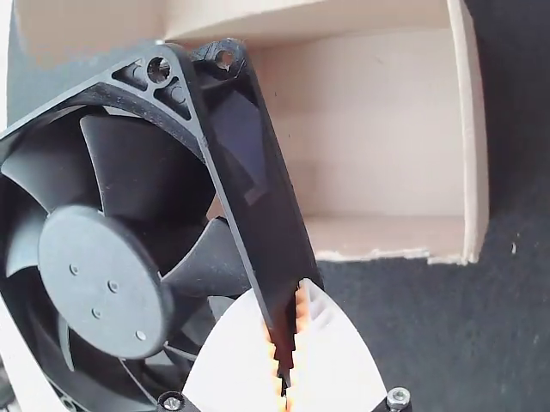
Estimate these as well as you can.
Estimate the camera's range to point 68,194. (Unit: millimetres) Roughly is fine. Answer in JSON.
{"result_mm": 157}
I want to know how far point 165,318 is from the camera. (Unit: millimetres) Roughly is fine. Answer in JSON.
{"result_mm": 153}
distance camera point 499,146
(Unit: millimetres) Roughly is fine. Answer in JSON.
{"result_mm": 257}
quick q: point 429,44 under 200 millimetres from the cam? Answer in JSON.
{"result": false}
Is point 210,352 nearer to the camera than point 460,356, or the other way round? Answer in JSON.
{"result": "point 210,352"}
